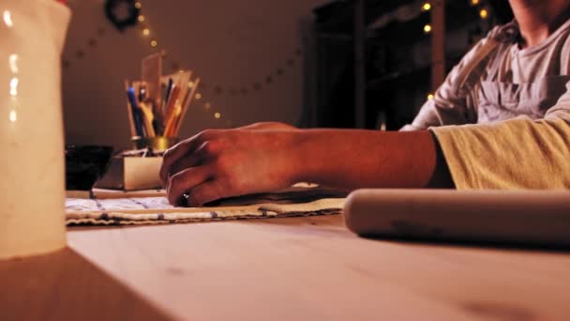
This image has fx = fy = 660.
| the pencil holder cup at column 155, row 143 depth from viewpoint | 118.9 centimetres. |
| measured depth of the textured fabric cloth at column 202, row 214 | 65.2 centimetres. |
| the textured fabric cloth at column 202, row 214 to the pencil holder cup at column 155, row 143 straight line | 56.4 centimetres. |
